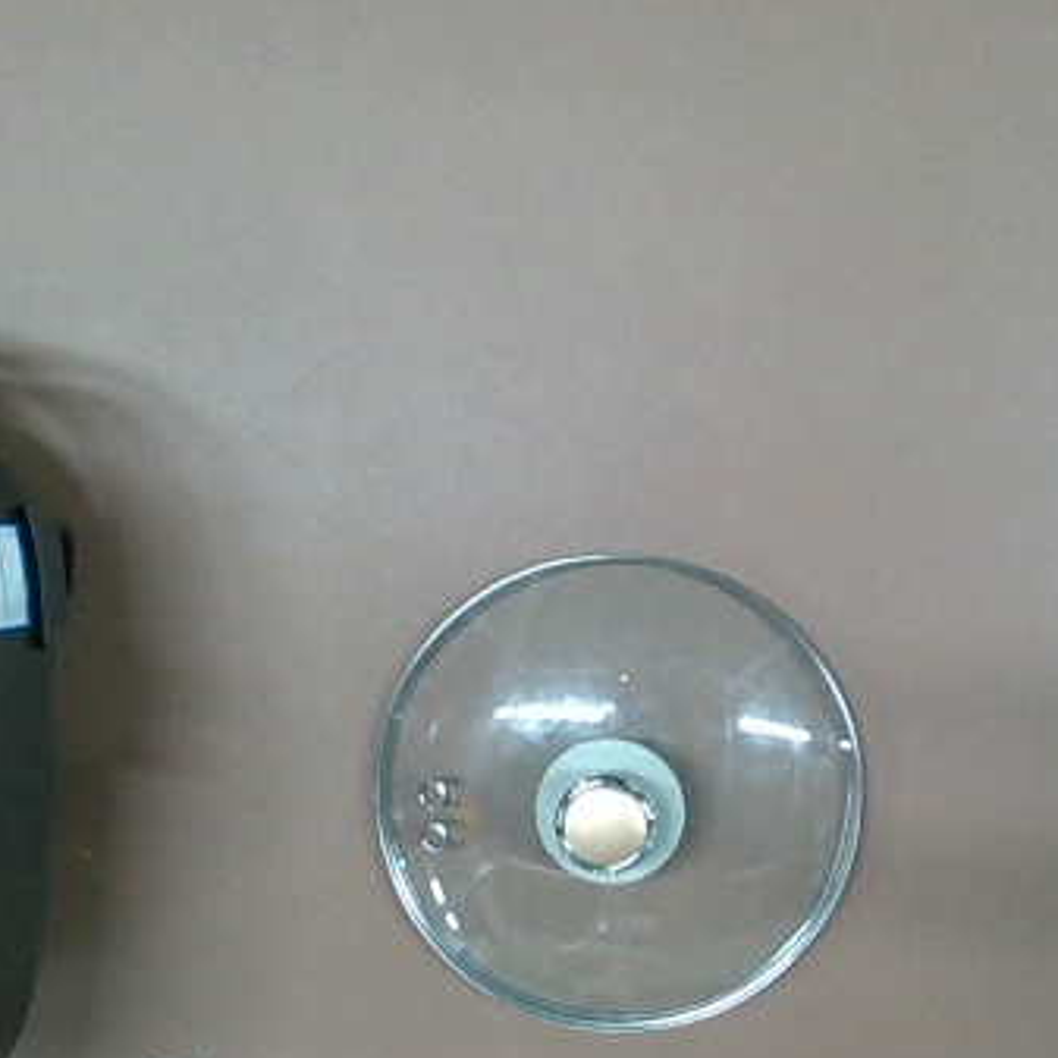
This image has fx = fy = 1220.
Is the 4.8 in opening of the gripper too small for the lid? True or false?
Answer: True.
Horizontal centring check: should the lid move left or right, with the camera held still?
Answer: left
